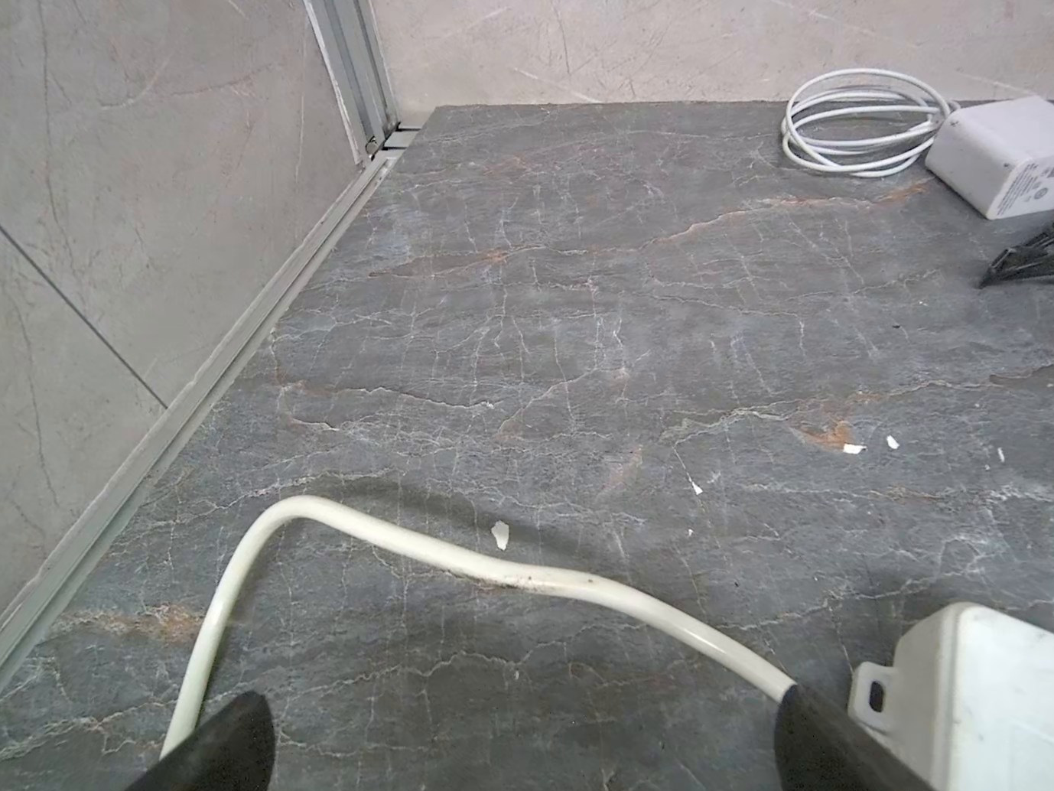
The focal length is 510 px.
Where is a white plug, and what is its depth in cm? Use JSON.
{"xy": [1023, 160], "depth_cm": 23.2}
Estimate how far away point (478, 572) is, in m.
0.170
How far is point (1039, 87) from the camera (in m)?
0.327
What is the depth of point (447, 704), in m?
0.151
